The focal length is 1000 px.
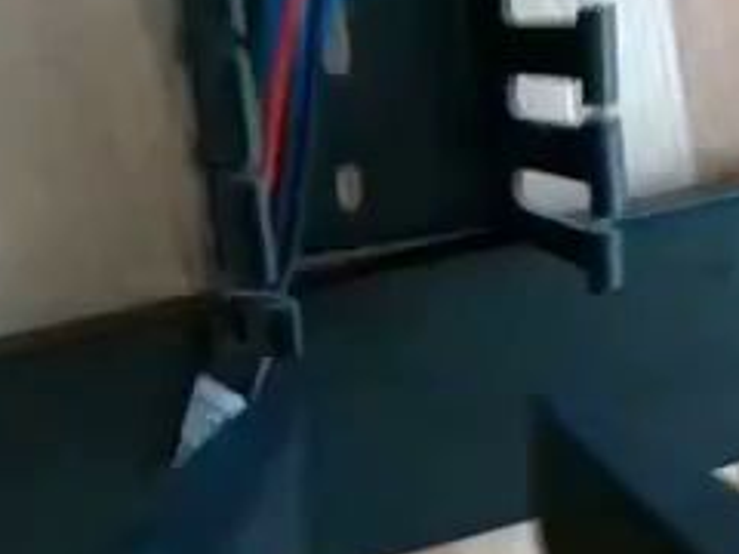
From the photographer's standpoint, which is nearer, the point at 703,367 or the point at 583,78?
the point at 583,78

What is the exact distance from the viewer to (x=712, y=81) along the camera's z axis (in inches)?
6.87

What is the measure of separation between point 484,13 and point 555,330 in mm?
51

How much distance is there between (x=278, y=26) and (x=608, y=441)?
84mm

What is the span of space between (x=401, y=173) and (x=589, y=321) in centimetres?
3.8

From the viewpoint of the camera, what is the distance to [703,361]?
0.17 m

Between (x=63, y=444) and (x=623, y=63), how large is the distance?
0.355 feet

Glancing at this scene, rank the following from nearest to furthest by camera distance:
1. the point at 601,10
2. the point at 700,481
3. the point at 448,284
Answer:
1. the point at 700,481
2. the point at 601,10
3. the point at 448,284

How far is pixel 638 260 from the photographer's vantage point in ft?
0.53

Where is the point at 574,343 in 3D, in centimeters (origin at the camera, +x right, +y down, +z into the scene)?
(3.3, 1.1, 16.2)

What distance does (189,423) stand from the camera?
0.484ft

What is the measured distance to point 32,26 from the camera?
0.462 ft

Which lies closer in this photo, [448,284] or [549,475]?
[549,475]

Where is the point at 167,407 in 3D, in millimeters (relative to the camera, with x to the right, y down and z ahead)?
(-30, 19, 146)

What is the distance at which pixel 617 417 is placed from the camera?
16.7 centimetres

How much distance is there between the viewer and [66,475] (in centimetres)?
14.4

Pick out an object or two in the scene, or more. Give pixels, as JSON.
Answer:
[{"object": "small tie", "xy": [210, 417]}]

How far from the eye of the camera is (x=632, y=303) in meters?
0.16
